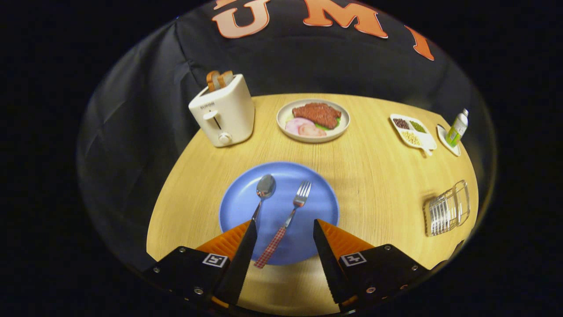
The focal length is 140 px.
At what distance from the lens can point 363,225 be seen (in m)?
0.210

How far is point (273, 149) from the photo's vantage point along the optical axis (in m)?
0.358

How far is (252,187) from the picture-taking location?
27.9 cm

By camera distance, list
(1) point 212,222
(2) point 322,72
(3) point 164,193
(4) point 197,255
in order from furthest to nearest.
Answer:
(2) point 322,72 → (3) point 164,193 → (1) point 212,222 → (4) point 197,255

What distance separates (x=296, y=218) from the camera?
0.233 meters

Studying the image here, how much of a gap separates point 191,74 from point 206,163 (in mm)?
667

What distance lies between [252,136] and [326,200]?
0.283 meters

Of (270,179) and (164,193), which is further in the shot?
(164,193)

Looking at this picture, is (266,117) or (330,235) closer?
(330,235)

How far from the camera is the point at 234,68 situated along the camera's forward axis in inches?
21.98

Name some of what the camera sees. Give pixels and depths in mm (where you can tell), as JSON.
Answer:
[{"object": "wire cutlery holder", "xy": [446, 209]}, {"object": "light wooden table", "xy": [378, 176], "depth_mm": 261}, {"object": "silver metal spoon", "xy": [264, 189], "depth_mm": 264}, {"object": "round blue plate", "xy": [316, 207], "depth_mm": 238}]

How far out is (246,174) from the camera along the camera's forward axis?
277mm

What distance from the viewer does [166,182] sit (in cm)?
33.5

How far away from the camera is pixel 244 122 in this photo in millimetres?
342

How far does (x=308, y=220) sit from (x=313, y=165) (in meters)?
0.138

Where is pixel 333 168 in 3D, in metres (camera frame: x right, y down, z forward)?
(0.103, 0.011, 0.295)

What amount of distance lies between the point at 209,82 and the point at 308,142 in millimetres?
326

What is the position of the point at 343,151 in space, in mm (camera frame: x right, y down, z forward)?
(138, -35, 318)
